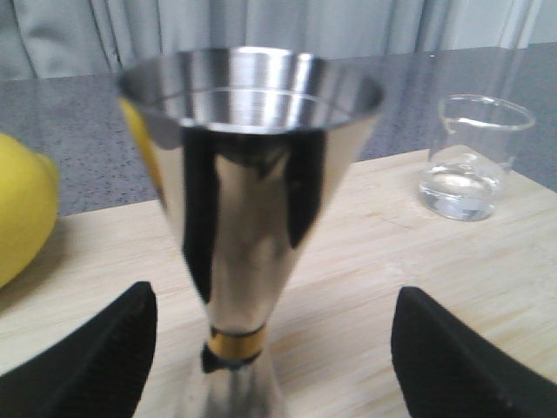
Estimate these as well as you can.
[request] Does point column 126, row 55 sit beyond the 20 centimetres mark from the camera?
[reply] Yep
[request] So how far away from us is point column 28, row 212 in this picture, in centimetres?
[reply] 16.4
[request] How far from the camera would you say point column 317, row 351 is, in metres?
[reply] 0.168
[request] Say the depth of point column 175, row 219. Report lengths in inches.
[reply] 3.0
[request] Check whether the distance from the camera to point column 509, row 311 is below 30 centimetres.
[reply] Yep
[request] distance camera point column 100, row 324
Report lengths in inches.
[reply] 3.5
